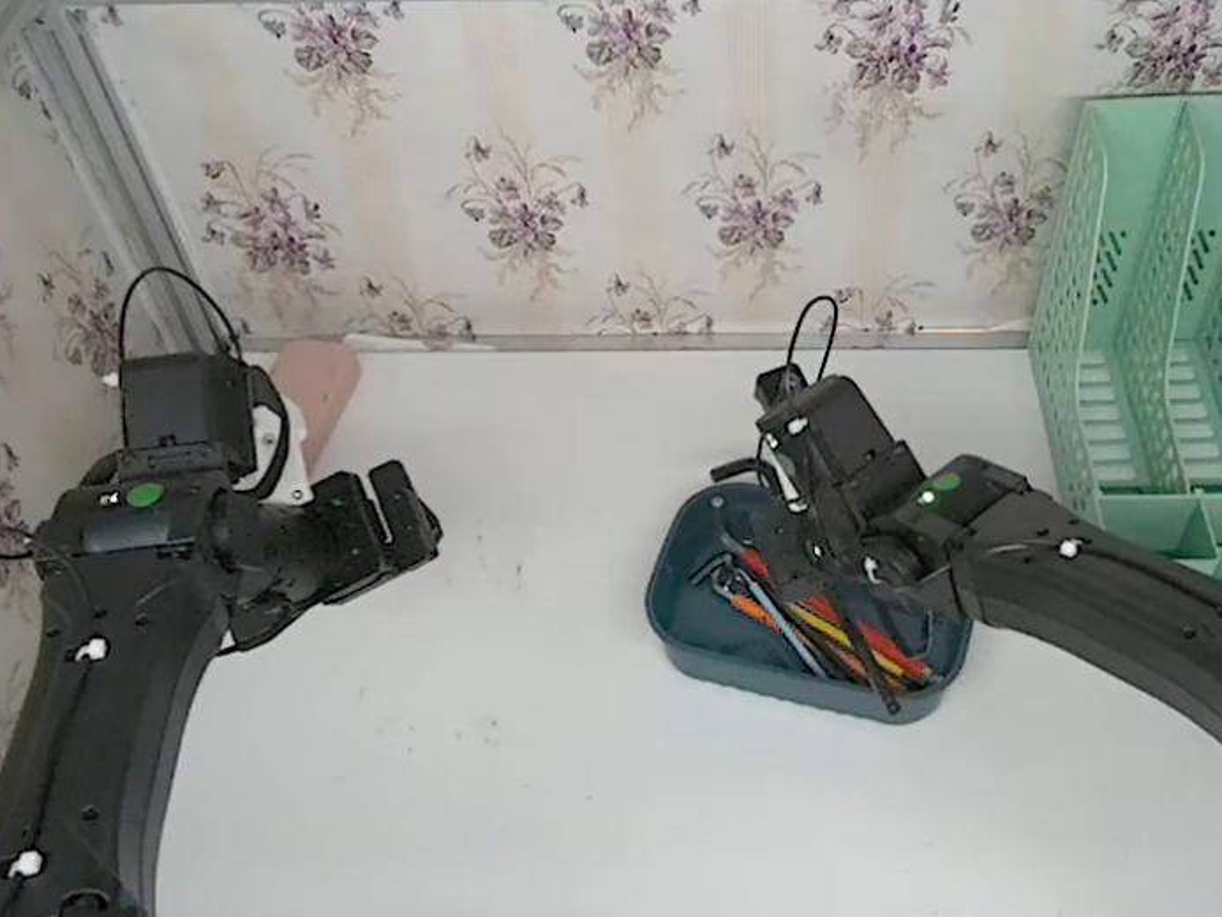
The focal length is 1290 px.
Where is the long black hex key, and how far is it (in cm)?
(776, 611), 101.6 cm
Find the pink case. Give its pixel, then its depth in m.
(316, 371), 1.177 m
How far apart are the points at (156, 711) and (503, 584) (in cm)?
54.7
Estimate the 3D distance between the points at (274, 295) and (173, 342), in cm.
10.3
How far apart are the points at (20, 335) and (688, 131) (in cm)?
54.9
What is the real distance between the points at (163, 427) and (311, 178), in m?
0.551
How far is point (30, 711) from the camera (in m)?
0.492
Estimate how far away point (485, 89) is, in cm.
107.6
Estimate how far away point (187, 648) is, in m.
0.549
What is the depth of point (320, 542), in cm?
73.3
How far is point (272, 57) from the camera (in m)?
1.038
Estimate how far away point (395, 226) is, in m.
1.178
